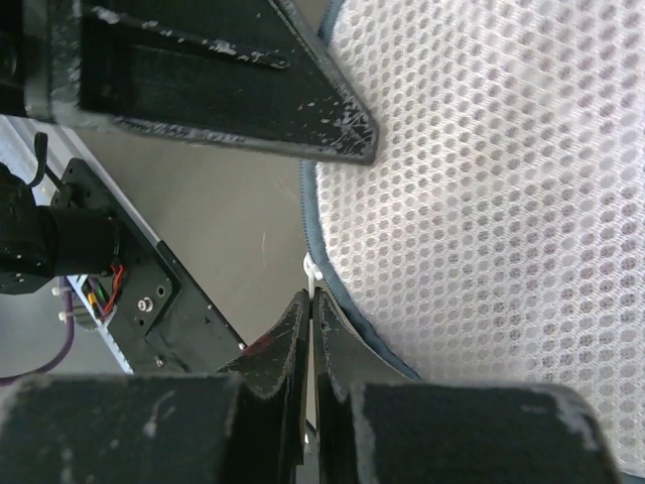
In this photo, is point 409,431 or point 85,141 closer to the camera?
point 409,431

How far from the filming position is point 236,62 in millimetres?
103

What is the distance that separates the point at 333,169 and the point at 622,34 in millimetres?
88

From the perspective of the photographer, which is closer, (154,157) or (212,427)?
(212,427)

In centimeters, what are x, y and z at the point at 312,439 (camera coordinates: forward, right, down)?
(9.4, -0.2, 4.6)

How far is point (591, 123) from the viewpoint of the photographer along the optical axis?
0.100m

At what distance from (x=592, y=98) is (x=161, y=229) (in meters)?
0.341

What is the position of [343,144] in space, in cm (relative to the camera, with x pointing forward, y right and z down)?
(11.7, 0.6, -3.0)

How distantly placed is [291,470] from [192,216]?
303 mm

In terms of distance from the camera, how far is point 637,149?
0.317ft

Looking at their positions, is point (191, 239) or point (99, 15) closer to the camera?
point (99, 15)

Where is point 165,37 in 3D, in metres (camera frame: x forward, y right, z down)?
(0.095, -0.038, -0.051)

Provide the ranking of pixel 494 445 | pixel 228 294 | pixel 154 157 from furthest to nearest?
1. pixel 154 157
2. pixel 228 294
3. pixel 494 445

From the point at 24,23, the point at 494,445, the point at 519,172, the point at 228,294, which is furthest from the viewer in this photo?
the point at 228,294

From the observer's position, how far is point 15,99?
0.090 m

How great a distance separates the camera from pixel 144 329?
1.191 ft

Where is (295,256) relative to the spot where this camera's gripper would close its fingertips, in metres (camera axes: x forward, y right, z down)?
(0.145, -0.016, -0.012)

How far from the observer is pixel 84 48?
3.34 inches

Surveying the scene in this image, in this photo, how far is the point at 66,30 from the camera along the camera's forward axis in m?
0.083

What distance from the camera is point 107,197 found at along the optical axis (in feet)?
1.268

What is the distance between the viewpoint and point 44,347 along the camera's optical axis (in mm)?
457

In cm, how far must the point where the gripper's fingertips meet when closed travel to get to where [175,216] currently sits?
24.5

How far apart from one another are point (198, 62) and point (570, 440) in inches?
4.22

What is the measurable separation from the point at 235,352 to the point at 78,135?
0.982ft

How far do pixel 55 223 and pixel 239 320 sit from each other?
0.569 ft

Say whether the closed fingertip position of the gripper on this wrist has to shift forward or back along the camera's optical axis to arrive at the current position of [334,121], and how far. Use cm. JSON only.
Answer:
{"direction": "back", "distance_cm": 3.5}

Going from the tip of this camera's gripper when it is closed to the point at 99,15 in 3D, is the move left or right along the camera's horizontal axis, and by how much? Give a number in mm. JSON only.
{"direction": "left", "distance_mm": 45}
